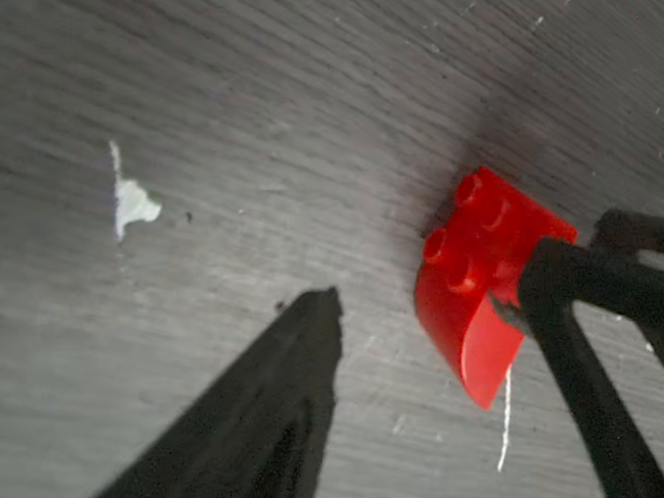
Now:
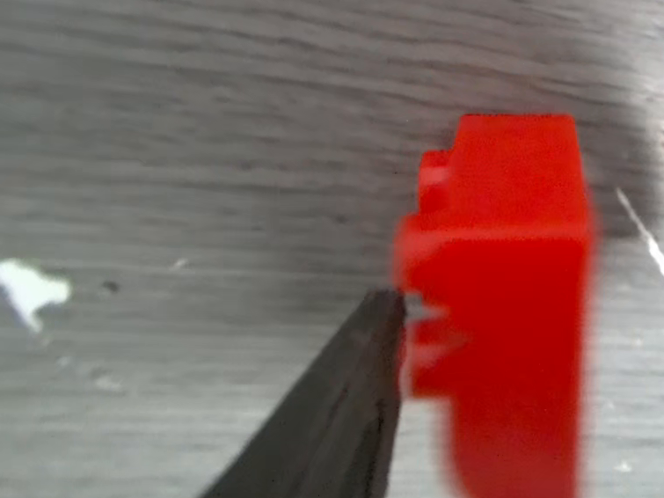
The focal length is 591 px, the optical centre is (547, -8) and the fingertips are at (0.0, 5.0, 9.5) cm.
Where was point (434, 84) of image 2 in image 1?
[428, 135]
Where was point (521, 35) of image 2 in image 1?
[479, 122]
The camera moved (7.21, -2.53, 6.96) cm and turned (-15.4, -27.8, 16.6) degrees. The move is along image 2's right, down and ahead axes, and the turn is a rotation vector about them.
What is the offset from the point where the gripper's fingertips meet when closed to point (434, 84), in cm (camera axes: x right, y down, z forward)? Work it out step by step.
Same point in image 1: (428, 135)
Lens distortion: small
Corrected for the turn = (428, 135) rotated by (15.4, 27.8, -16.6) degrees = (741, -40)
Disparity in x = 741 - 434 = 307 px
Pixels from centre = 741 - 547 = 194 px
Depth = (focal length · move right - pixels from centre · move ahead) / disparity = (591 · 7.21 - 194 · 6.96) / 307 = (4261.11 - 1350.24) / 307 = 2910.87 / 307 = 9.5 cm
Right of the camera = (x - centre x) · depth / focal length = (434 - 547) · 9.5 / 591 = -1.8 cm
Down from the camera = (y - centre y) · depth / focal length = (84 - (-8)) · 9.5 / 591 = 1.5 cm
Offset = (right, down, depth) - fingertips = (-1.8, 1.5, 9.5) - (0.0, 5.0, 9.5) = (-1.8, -3.5, 0.0) cm
Between the fingers? no
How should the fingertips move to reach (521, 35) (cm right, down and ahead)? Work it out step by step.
Same point in image 1: (479, 122)
Lens distortion: small
Corrected for the turn = (479, 122) rotated by (15.4, 27.8, -16.6) degrees = (792, -66)
Disparity in x = 792 - 521 = 271 px
Pixels from centre = 792 - 547 = 245 px
Depth = (focal length · move right - pixels from centre · move ahead) / disparity = (591 · 7.21 - 245 · 6.96) / 271 = (4261.11 - 1705.2) / 271 = 2555.91 / 271 = 9.4 cm
Right of the camera = (x - centre x) · depth / focal length = (521 - 547) · 9.4 / 591 = -0.4 cm
Down from the camera = (y - centre y) · depth / focal length = (35 - (-8)) · 9.4 / 591 = 0.7 cm
Offset = (right, down, depth) - fingertips = (-0.4, 0.7, 9.4) - (0.0, 5.0, 9.5) = (-0.4, -4.3, -0.1) cm
Between the fingers? no
